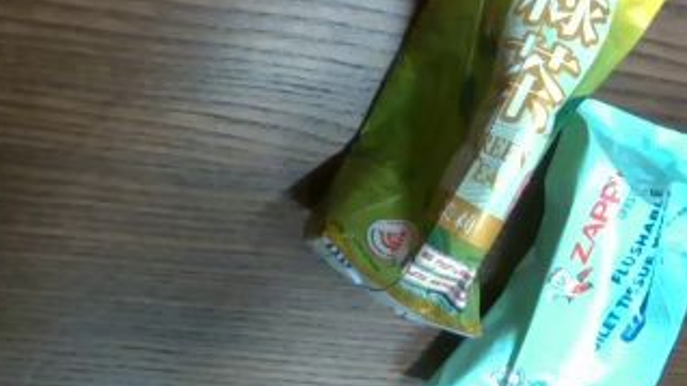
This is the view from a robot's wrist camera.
[request] How far is point (206, 31) from where the picture was taken (centimeters)?
[reply] 22
[request] Quick one: depth of point (264, 287) (centimeters)?
[reply] 24
[request] Has point (199, 95) got more than 50 centimeters of space between it and the camera? Yes or no?
[reply] No
